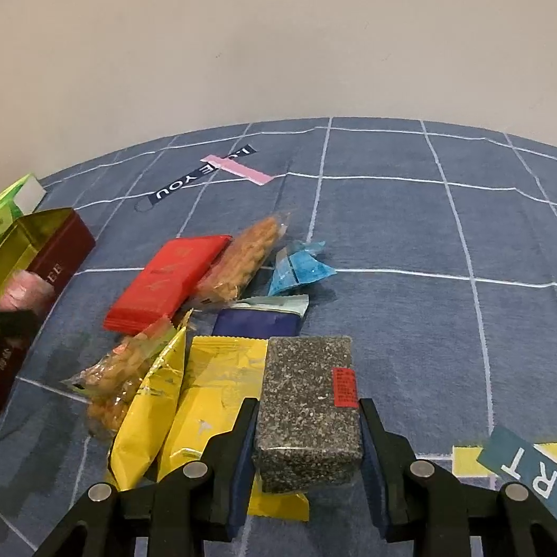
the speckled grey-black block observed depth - 108 mm
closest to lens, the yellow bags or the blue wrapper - the yellow bags
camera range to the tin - 254 mm
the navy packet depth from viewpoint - 196 mm
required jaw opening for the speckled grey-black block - 33 mm
